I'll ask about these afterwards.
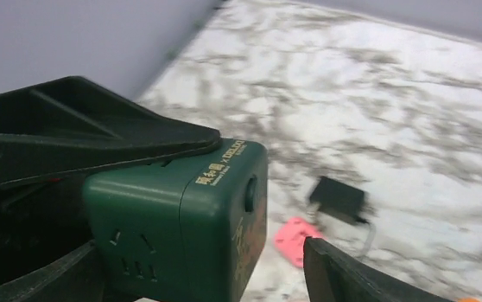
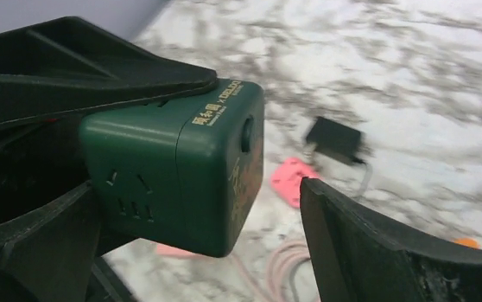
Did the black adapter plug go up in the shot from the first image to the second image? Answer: yes
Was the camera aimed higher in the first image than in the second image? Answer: yes
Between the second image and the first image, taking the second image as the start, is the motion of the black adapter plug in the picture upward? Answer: no
